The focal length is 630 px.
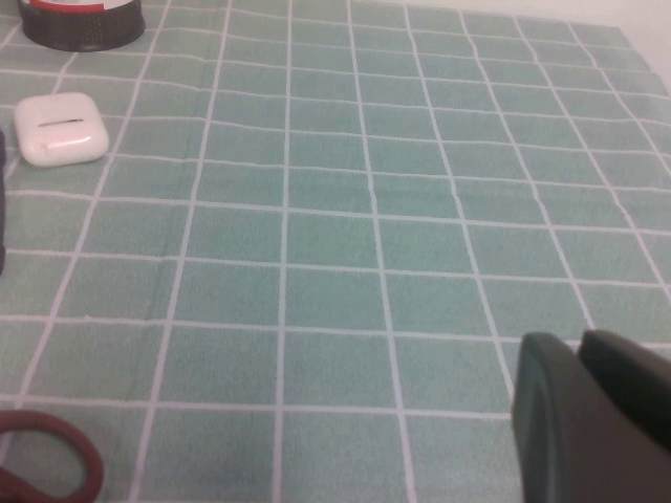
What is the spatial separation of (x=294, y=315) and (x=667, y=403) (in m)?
0.243

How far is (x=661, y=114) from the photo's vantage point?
540 millimetres

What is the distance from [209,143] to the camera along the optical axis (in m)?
0.437

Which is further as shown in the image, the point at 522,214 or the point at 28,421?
the point at 522,214

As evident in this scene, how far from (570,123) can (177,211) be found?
1.057 ft

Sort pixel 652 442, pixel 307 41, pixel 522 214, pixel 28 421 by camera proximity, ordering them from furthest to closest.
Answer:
pixel 307 41 → pixel 522 214 → pixel 28 421 → pixel 652 442

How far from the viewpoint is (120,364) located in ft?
0.951

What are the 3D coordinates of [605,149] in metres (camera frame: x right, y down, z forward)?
(0.206, -0.088, 0.486)

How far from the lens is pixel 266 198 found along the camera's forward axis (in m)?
0.396

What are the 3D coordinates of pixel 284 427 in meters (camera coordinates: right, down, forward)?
(-0.021, 0.070, 0.273)

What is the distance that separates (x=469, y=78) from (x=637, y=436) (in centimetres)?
51.4

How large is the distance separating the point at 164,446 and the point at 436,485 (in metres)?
0.112

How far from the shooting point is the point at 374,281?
349 millimetres

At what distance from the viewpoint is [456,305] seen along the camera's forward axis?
1.121 feet

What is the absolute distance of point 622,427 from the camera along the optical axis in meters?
0.084

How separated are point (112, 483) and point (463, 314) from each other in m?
0.187

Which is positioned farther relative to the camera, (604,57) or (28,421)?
(604,57)

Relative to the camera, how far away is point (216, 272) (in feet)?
1.118

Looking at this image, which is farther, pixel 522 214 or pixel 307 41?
pixel 307 41

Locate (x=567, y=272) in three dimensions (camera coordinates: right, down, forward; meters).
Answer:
(0.136, 0.005, 0.372)

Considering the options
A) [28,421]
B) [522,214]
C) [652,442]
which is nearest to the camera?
[652,442]

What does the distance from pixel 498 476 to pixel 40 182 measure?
30.5 centimetres

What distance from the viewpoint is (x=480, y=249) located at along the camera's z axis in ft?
1.243
